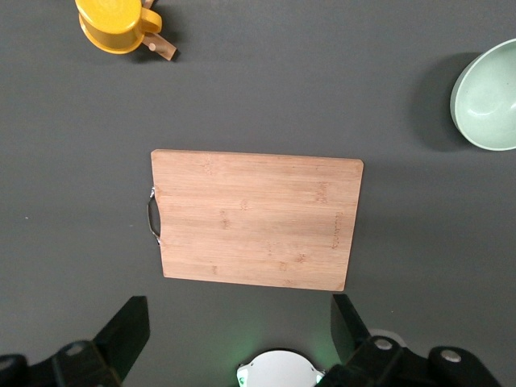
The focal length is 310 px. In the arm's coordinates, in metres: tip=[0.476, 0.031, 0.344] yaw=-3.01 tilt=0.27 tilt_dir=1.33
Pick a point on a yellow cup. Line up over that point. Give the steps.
Yellow cup: at (115, 24)
Spot straight below the gripper: (275, 163)
Offset right in the picture ~ -0.171 m
Offset up in the picture ~ 0.183 m
Picture right, in the arm's axes = (cos(yaw), sin(yaw)) = (cos(-3.01), sin(-3.01)) = (-0.991, -0.131)
Picture up, in the arm's axes = (-sin(yaw), cos(yaw)) = (0.131, -0.991)
Move = offset right * picture right + offset up * picture up = -0.171 * (-0.991, -0.131) + 0.183 * (0.131, -0.991) = (0.193, -0.159) m
New position = tip + move = (0.476, 0.031) + (0.193, -0.159) = (0.669, -0.128) m
Distance to move = sqrt(0.193**2 + (-0.159)**2) = 0.250 m
Already lined up (within 0.02 m)? 0.250 >= 0.02, so no
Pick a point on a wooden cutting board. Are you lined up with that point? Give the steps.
Wooden cutting board: at (253, 219)
Spot straight below the gripper: (275, 163)
Offset right in the picture ~ -0.036 m
Offset up in the picture ~ -0.095 m
Picture right, in the arm's axes = (cos(yaw), sin(yaw)) = (cos(-3.01), sin(-3.01)) = (-0.991, -0.131)
Picture up, in the arm's axes = (-sin(yaw), cos(yaw)) = (0.131, -0.991)
Move = offset right * picture right + offset up * picture up = -0.036 * (-0.991, -0.131) + (-0.095) * (0.131, -0.991) = (0.023, 0.099) m
New position = tip + move = (0.476, 0.031) + (0.023, 0.099) = (0.499, 0.130) m
Distance to move = sqrt(0.023**2 + 0.099**2) = 0.102 m
Lined up (within 0.02 m)? 0.102 >= 0.02, so no
